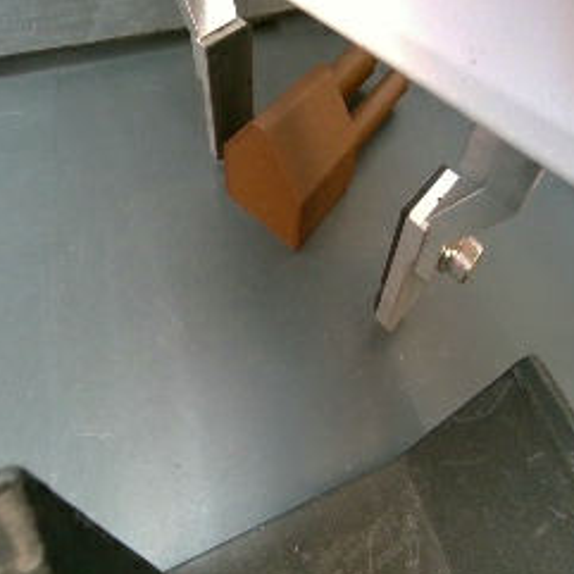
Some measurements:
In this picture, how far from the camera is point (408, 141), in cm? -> 18.9 cm or so.
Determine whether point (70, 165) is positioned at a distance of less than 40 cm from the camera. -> yep
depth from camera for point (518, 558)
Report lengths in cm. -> Around 8.8 cm.
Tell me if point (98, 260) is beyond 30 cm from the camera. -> nope
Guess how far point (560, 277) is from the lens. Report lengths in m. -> Roughly 0.153 m from the viewpoint.
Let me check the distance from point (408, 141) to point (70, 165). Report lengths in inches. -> Straight line: 6.5 in.
